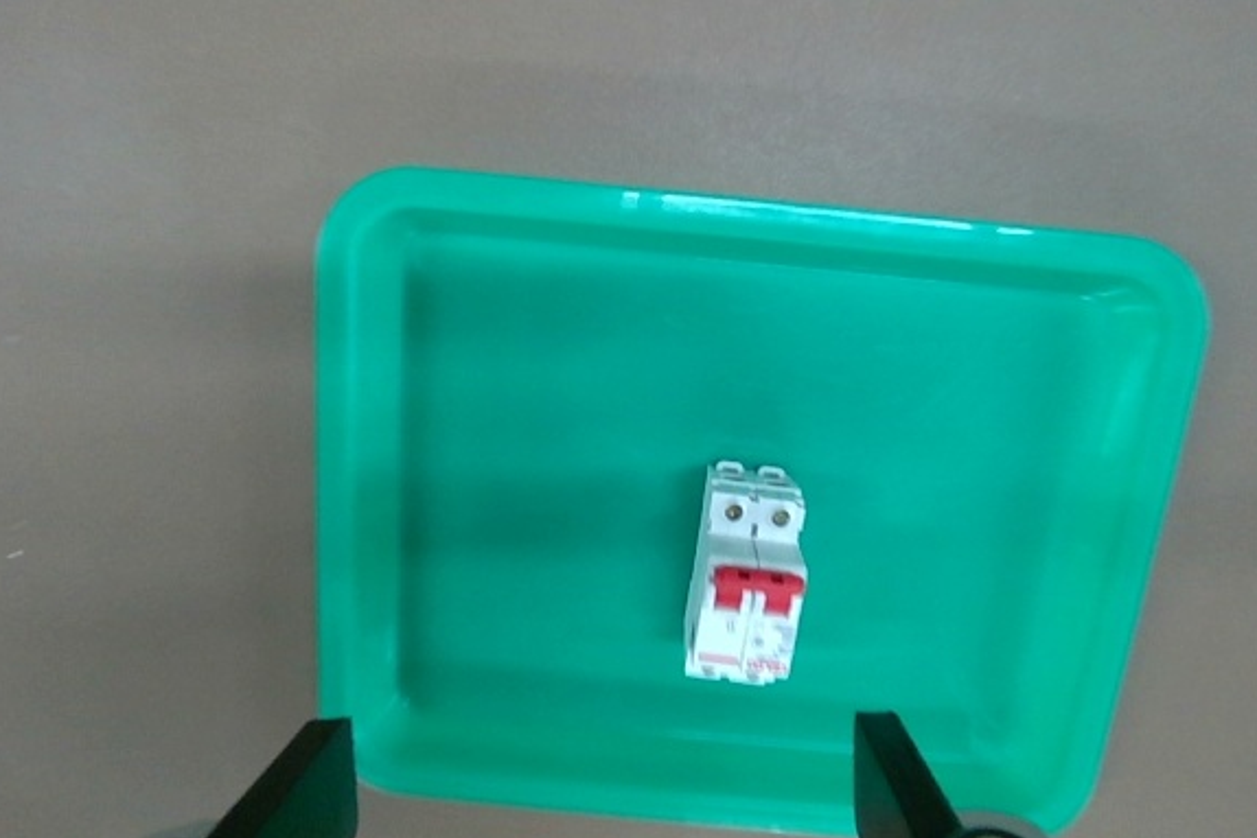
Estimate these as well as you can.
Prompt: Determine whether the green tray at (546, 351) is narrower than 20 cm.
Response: No.

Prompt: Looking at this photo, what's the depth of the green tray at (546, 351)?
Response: Around 13.6 in.

